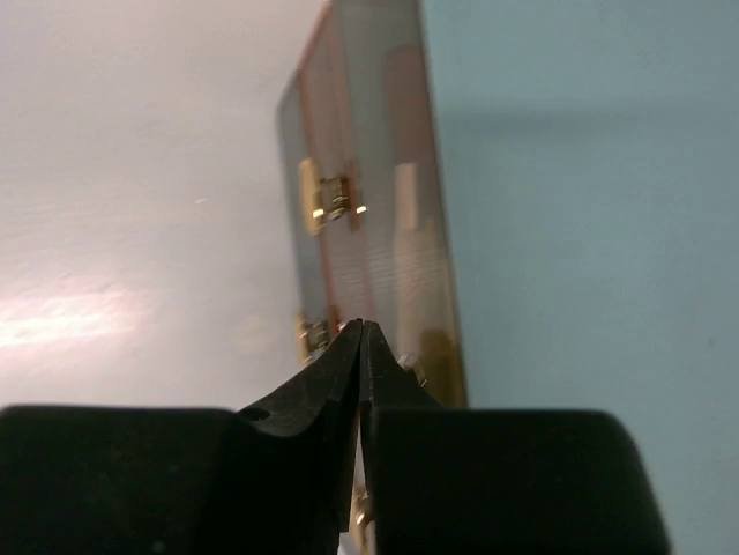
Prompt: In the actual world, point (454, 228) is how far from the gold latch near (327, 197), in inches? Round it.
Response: 4

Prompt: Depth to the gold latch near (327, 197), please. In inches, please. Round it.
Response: 8

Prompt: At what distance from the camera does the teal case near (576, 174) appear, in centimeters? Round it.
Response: 16

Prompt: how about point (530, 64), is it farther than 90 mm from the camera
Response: Yes

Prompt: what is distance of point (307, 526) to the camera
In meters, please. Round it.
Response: 0.06

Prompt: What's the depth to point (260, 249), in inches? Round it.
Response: 13

